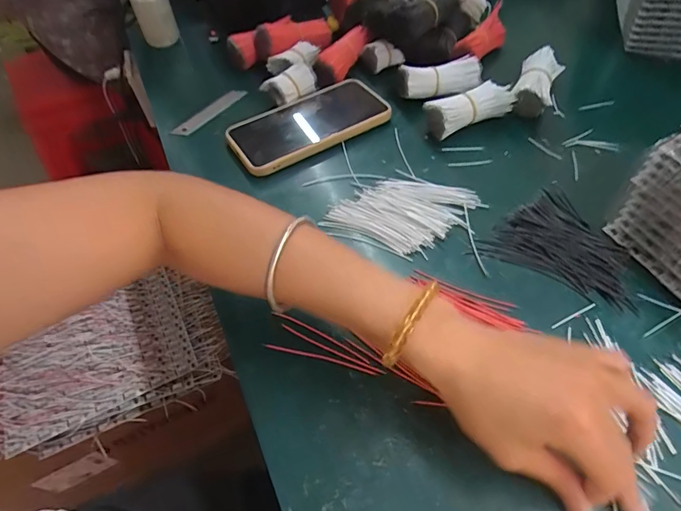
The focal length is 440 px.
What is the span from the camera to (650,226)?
34.3 cm

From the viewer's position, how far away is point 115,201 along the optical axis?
26.9cm

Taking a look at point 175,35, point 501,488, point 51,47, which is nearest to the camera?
point 501,488

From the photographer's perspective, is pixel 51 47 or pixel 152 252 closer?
pixel 152 252

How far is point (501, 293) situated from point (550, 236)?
67mm

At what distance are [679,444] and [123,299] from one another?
0.683 metres

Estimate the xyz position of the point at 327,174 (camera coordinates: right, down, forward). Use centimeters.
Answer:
(-1.3, -8.0, 43.6)

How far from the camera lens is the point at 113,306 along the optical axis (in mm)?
676

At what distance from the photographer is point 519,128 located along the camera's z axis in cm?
46.0

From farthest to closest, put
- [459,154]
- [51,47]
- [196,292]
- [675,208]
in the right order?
[51,47] > [196,292] > [459,154] > [675,208]

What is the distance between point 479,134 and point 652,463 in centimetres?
31.4

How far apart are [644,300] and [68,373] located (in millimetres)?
653

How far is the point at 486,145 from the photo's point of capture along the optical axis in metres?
0.442

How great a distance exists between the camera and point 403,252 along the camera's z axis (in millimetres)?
368

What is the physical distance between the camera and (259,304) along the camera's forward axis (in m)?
0.339

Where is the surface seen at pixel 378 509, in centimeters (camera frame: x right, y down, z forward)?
(2.2, 14.8, 25.7)

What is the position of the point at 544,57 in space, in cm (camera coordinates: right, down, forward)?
(22.3, -21.6, 48.1)

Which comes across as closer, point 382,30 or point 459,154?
point 459,154

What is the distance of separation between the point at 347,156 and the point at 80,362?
0.461 meters

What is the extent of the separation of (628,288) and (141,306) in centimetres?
62.6

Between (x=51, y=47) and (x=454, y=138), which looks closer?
(x=454, y=138)

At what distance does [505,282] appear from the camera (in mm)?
351

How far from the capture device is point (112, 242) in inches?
10.92
